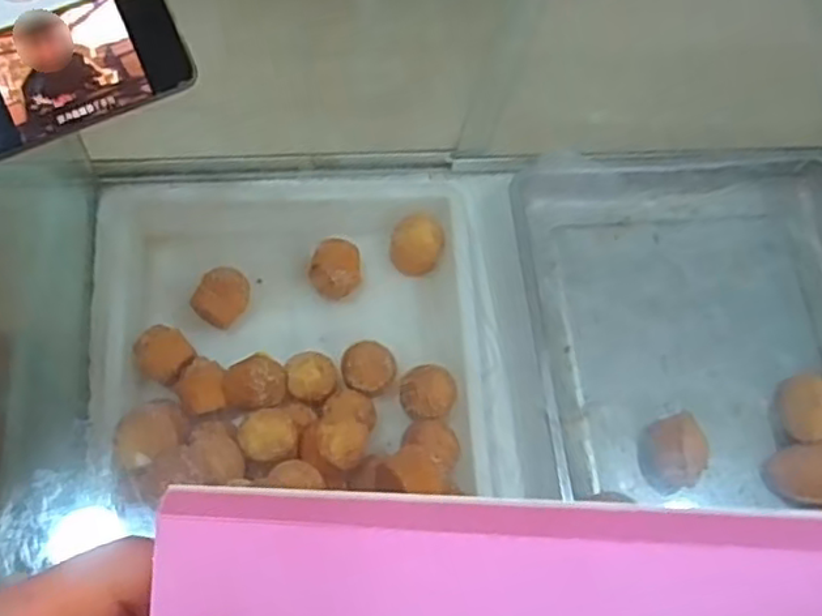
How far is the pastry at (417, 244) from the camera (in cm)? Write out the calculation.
Edge pixels: (418, 212), (417, 277)
Actual size ≈ 7.1 cm
Size in pixels = sqrt((418 - 417)^2 + (277 - 212)^2) = 65 px
Focal length ≈ 770 px
Distance from the camera = focal length * actual size / size in pixels = 770 * 7.1 / 65 = 84.1 cm
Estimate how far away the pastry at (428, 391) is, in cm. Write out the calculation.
Edge pixels: (398, 391), (458, 391)
Actual size ≈ 6.2 cm
Size in pixels = 458 - 398 = 60 px
Distance from the camera = focal length * actual size / size in pixels = 770 * 6.2 / 60 = 79.6 cm
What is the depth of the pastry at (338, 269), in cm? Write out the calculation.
Edge pixels: (335, 237), (335, 300)
Actual size ≈ 6.9 cm
Size in pixels = 300 - 237 = 63 px
Distance from the camera = focal length * actual size / size in pixels = 770 * 6.9 / 63 = 84.3 cm
